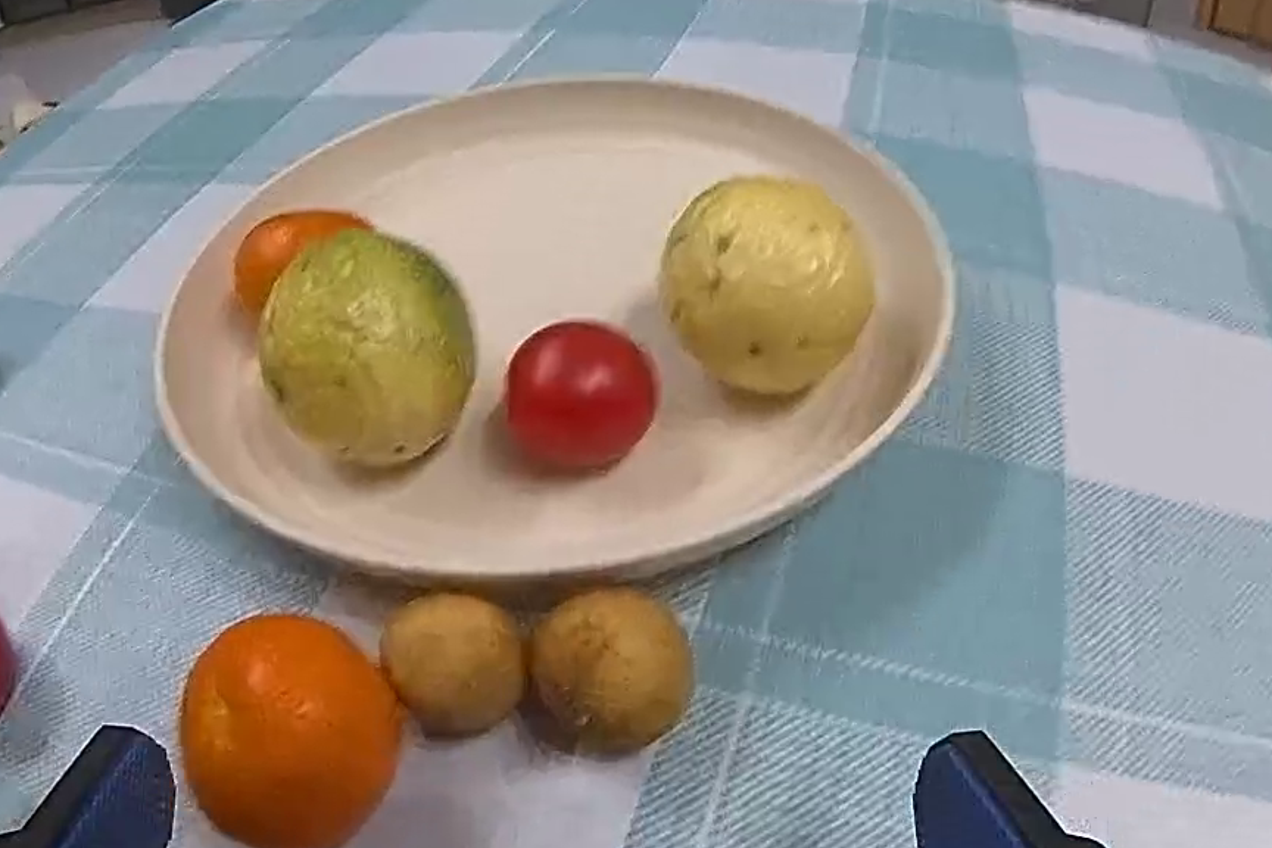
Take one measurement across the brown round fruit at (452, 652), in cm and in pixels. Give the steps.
True size ≈ 2.6 cm
Edge pixels: (452, 594), (452, 735)
Size in the image = 735 - 594 = 141 px
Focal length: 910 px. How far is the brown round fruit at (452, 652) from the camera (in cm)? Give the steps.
Distance = focal length · true size / size in the image = 910 · 2.6 / 141 = 16.8 cm
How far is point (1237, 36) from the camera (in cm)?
152.6
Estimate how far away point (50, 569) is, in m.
0.215
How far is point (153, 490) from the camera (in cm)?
22.9
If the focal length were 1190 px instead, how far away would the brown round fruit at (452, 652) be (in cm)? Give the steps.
Distance = focal length · true size / size in the image = 1190 · 2.6 / 141 = 21.9 cm
